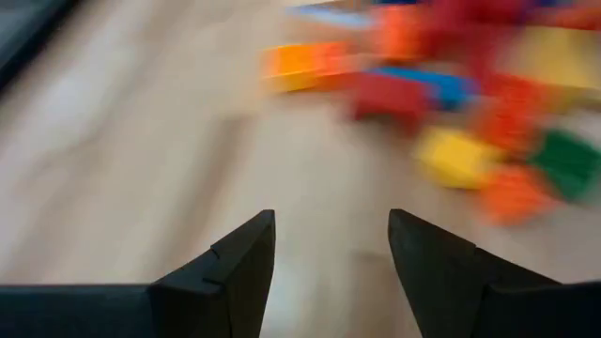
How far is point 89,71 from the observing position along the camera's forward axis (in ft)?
0.902

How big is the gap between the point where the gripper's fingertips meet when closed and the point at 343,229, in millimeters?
97

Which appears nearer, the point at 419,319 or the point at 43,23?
the point at 419,319

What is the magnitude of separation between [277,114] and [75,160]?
161mm

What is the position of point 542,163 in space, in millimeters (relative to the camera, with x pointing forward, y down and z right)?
(194, -5, 154)

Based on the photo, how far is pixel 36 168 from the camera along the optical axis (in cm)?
23.2

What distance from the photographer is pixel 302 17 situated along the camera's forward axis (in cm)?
26.3

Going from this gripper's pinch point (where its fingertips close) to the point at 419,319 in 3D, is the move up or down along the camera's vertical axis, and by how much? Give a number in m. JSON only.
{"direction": "down", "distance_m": 0.023}

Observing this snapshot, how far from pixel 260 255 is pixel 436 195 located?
165mm

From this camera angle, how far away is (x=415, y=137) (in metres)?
0.231

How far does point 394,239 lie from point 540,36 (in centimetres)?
24.1

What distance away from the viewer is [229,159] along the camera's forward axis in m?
0.230

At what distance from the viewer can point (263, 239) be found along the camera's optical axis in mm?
84

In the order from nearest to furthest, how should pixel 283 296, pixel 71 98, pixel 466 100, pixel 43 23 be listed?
pixel 283 296
pixel 466 100
pixel 71 98
pixel 43 23

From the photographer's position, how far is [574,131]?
218mm

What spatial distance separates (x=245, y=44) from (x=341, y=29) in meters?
0.089

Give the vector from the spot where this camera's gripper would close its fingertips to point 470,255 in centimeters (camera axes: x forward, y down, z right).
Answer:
(-4.0, 0.0, 2.9)

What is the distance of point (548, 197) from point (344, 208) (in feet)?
0.456

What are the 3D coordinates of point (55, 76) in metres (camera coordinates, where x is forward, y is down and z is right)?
(0.274, -0.087, -0.226)

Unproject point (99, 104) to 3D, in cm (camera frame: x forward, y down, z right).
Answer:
(25.8, -5.7, -17.5)

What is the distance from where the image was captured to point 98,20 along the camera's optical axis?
30.6 cm

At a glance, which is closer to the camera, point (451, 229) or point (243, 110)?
point (451, 229)

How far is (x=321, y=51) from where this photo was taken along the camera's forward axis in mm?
244

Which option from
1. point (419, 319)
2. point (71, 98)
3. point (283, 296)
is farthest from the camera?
point (71, 98)

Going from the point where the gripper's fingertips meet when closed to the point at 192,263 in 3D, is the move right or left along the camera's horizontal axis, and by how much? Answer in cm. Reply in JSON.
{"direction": "left", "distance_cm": 3.5}

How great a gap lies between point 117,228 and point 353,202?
164mm
